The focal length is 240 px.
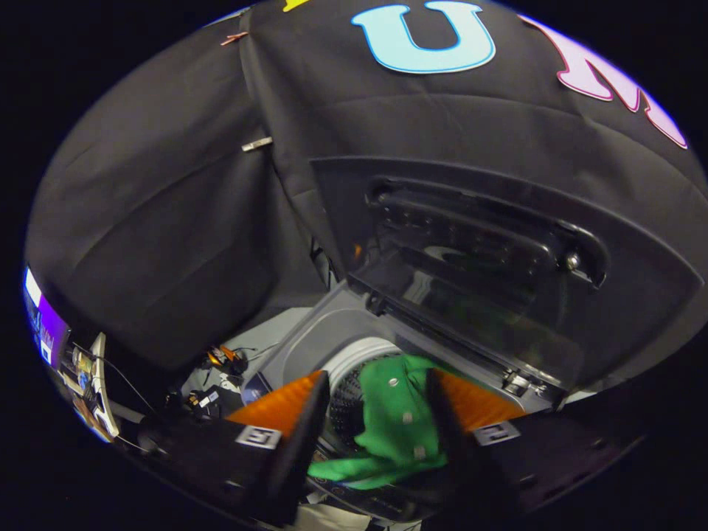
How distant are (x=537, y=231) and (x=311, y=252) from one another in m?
0.990

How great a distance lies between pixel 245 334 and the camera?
1157mm

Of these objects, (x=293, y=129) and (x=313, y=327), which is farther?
(x=293, y=129)

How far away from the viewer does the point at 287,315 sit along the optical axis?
116.2 cm

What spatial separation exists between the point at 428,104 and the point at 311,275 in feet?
3.000

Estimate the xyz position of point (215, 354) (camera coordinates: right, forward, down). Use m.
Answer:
(-0.722, 1.011, 0.502)

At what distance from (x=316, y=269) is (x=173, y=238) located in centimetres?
64.2

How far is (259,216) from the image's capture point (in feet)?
3.011

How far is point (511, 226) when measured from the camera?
0.114 m

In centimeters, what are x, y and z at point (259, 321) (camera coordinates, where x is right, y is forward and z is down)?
(-50.3, 117.0, 33.1)

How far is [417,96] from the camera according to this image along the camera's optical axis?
400mm

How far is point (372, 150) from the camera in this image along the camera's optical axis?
59.6 cm

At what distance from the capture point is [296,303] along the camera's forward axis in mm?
1169

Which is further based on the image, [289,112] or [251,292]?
[251,292]

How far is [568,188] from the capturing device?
32.6cm

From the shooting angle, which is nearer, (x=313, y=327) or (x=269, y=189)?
(x=313, y=327)

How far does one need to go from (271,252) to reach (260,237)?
0.102 m

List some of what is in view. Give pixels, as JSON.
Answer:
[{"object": "white stand", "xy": [99, 383]}, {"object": "top-loading washing machine", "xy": [313, 339]}, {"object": "perforated drum", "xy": [346, 405]}, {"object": "lit screen", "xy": [48, 332]}, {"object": "green buttoned garment", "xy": [394, 420]}]
